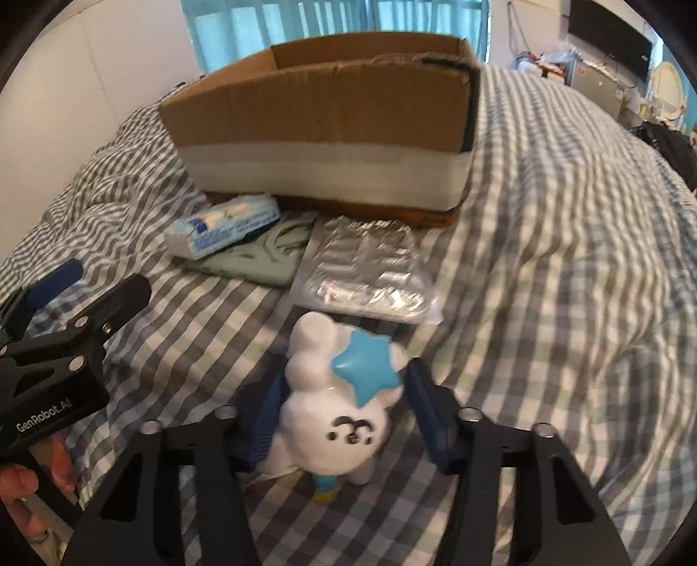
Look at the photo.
Prompt: Is there a white plush toy in this image?
Response: Yes

Prompt: Pixel 161,329 is how far from the camera in m? No need to be exact.
Response: 0.13

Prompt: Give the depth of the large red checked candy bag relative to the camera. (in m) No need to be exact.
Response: Not in view

Prompt: Where in the image can you see the cardboard box?
Response: 323,113

Prompt: Locate a bed and estimate the distance from the camera (m).
Response: 545,270, 0.13m

Prompt: Based on this photo, what's the distance between the foil blister pack @ 366,274 and pixel 356,113 in m? No need to be exact.
Response: 0.08

